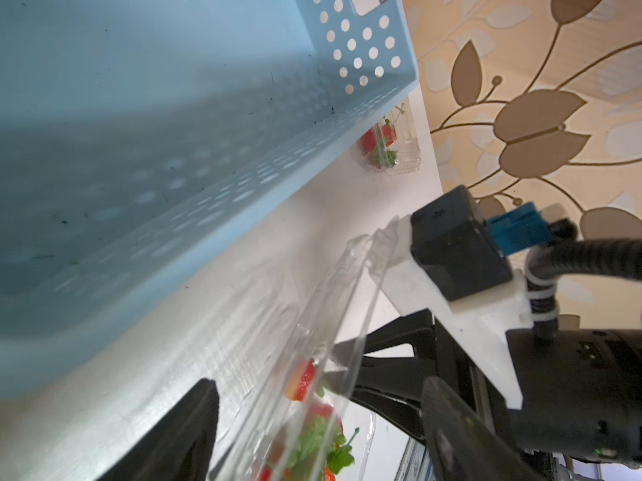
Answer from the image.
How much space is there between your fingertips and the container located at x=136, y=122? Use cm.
14.1 centimetres
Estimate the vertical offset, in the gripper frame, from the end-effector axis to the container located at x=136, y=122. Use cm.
7.7 centimetres up
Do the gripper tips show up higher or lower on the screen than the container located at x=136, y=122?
lower
